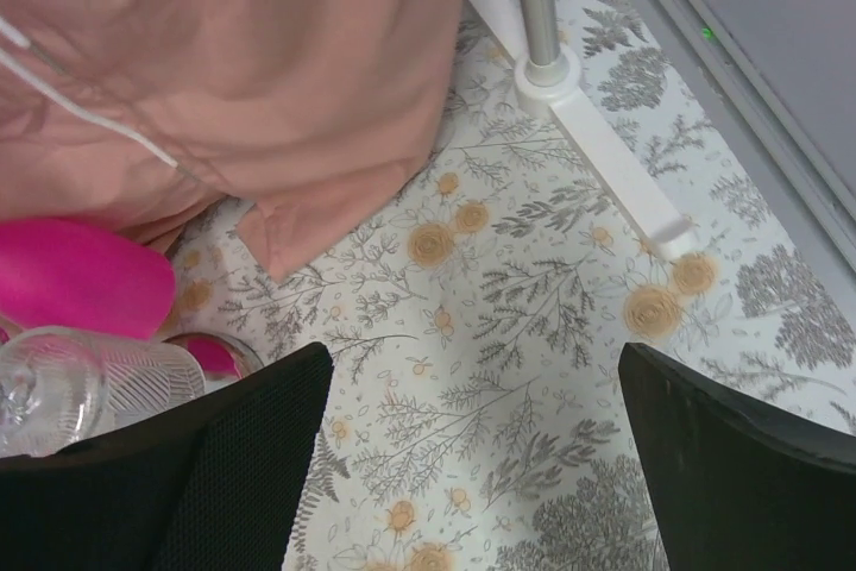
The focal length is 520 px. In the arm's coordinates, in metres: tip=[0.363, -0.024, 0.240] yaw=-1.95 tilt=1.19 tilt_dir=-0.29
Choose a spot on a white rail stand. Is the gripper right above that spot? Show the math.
White rail stand: at (555, 101)
Going straight down, the gripper lands at: (553, 412)
Offset right in the picture ≈ 0.016 m
Offset up in the picture ≈ 0.241 m
Picture right, in the arm's axes = (cos(yaw), sin(yaw)) = (cos(-1.95), sin(-1.95)) = (-0.370, -0.929)
Picture up, in the arm's axes = (-sin(yaw), cos(yaw)) = (0.929, -0.370)
Move = offset right × picture right + offset up × picture up = 0.016 × (-0.370, -0.929) + 0.241 × (0.929, -0.370) = (0.218, -0.104) m
New position = tip + move = (0.363, -0.024) + (0.218, -0.104) = (0.581, -0.128) m
Length of the move = √(0.218² + (-0.104)²) = 0.242 m
Lined up (within 0.02 m)? 0.242 ≥ 0.02, so no
